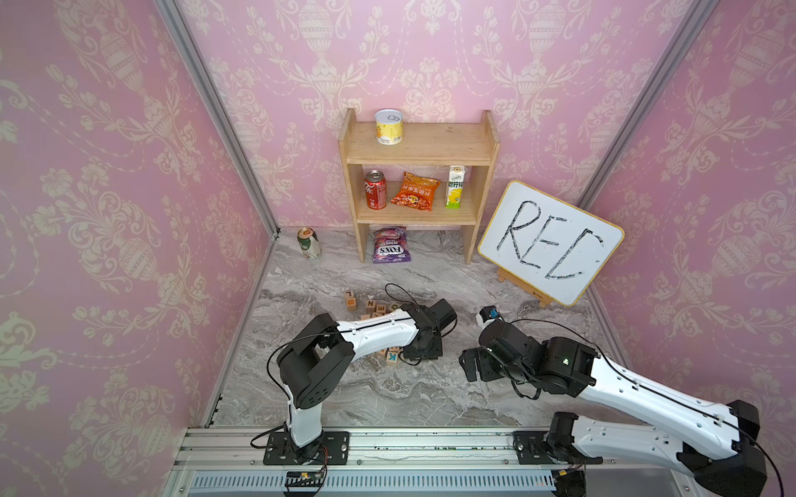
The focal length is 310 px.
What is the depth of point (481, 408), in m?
0.81
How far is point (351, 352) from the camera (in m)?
0.48
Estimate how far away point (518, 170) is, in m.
1.05
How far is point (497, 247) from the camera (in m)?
1.04
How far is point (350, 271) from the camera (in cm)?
110.4
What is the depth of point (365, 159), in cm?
79.5
